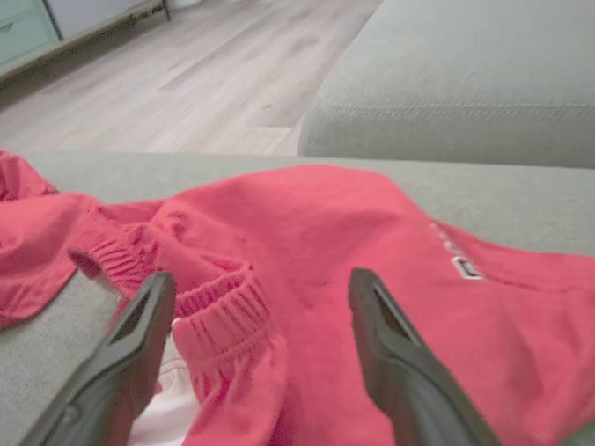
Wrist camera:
How much distance separates the camera from point (138, 25)? Reply in plain English. -> About 9.7 feet.
How much more depth does point (376, 142) have than point (560, 280)? Reply in plain English. -> Around 1.1 feet, I think.
How far do you reckon point (138, 25) is from point (62, 107)? Reply in plain English. -> Best guess: 4.8 feet.
